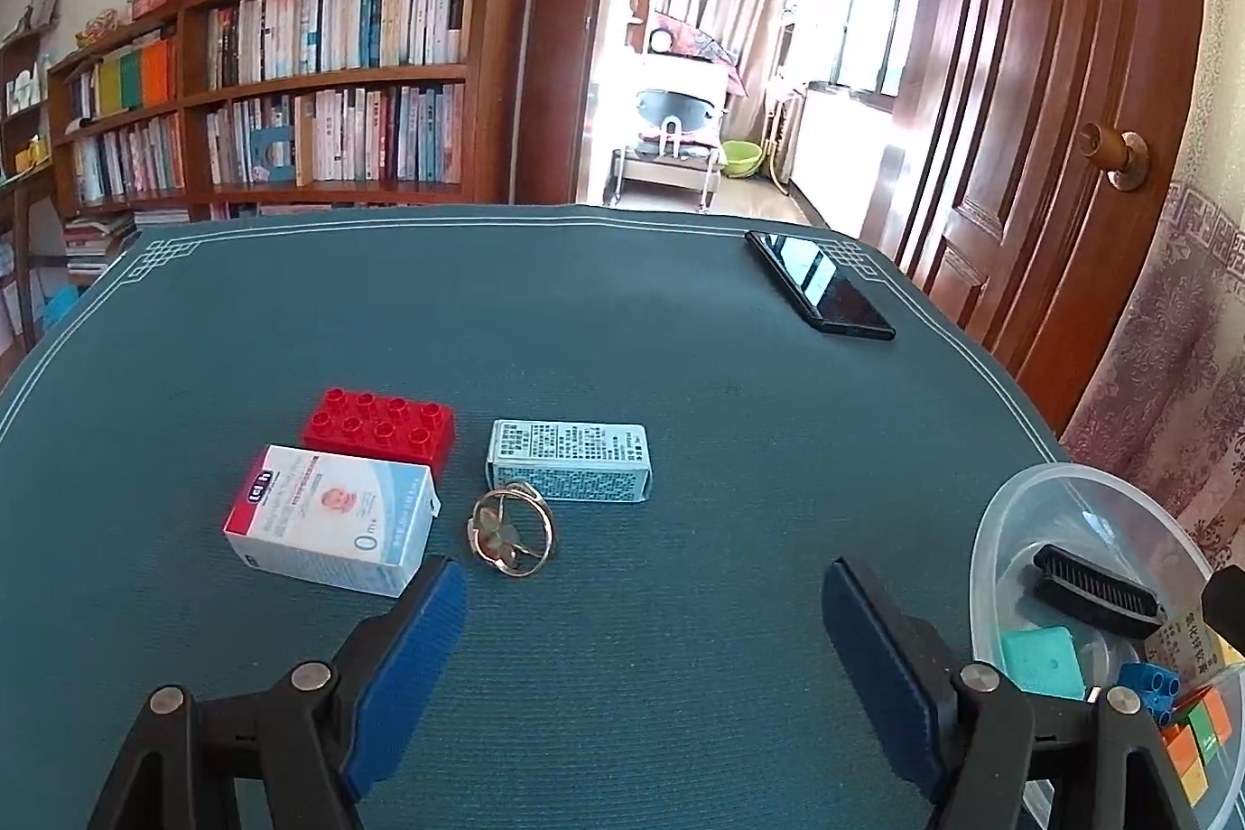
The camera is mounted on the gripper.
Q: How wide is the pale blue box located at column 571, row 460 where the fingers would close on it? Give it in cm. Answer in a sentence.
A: Width-wise, the pale blue box located at column 571, row 460 comes in at 3.3 centimeters.
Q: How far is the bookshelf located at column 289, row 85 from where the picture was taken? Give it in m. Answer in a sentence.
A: Along the camera's viewing axis, the bookshelf located at column 289, row 85 is 0.839 meters out.
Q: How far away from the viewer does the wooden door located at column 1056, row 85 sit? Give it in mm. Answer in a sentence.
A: From the viewpoint of this photo, the wooden door located at column 1056, row 85 is 493 millimeters away.
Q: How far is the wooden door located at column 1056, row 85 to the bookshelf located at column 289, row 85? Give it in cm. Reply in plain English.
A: Straight-line distance, the wooden door located at column 1056, row 85 to the bookshelf located at column 289, row 85: 137.4 centimeters.
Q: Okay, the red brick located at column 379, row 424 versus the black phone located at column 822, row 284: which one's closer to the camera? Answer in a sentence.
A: Measured from the camera, the closer of the red brick located at column 379, row 424 and the black phone located at column 822, row 284 is the red brick.
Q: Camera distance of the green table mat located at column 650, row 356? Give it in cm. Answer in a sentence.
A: The range from the camera to the green table mat located at column 650, row 356 is 31.8 centimeters.
